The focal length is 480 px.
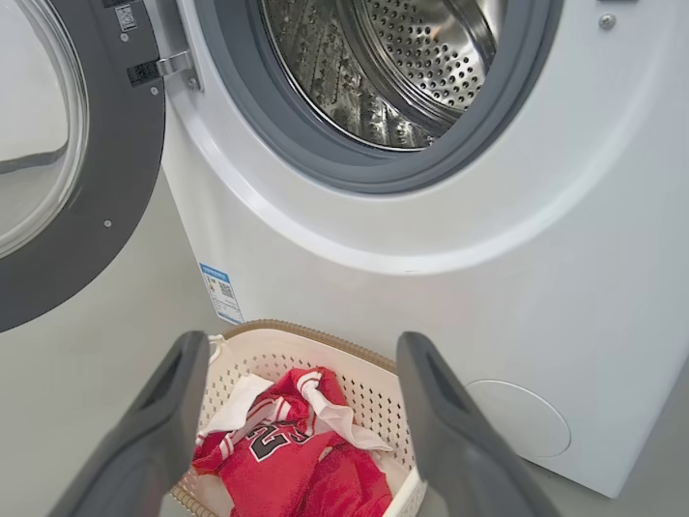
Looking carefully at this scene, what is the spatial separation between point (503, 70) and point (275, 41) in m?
0.28

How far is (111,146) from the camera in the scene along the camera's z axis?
44.0cm

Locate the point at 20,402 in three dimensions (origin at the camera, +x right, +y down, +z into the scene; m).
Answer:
(-0.471, 0.211, 0.633)

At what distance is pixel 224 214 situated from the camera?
0.56 meters

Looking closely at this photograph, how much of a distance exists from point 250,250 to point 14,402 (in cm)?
43.4

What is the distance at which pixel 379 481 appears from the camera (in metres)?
0.46

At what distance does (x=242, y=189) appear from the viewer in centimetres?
52.1

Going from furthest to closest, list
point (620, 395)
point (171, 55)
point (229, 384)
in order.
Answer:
point (229, 384) → point (171, 55) → point (620, 395)

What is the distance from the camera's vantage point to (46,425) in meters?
0.59

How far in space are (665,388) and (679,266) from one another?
4.17 inches

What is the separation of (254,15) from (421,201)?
0.833 feet

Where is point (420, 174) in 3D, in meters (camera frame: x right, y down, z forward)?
(0.062, -0.068, 0.393)

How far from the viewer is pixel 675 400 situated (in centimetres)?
54.6

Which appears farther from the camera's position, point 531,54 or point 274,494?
point 274,494

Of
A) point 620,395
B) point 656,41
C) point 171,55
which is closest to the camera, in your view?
point 656,41

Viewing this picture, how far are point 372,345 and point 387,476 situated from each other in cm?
13.5

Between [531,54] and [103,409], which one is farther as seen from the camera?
[103,409]

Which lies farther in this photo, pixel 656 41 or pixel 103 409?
pixel 103 409

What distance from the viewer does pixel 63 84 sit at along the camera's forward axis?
39.0 cm

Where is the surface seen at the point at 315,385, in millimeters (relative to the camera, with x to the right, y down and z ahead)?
(-29, 130, 486)

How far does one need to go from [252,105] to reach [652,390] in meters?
0.41

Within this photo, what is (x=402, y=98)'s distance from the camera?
699 mm

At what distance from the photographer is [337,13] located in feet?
2.09
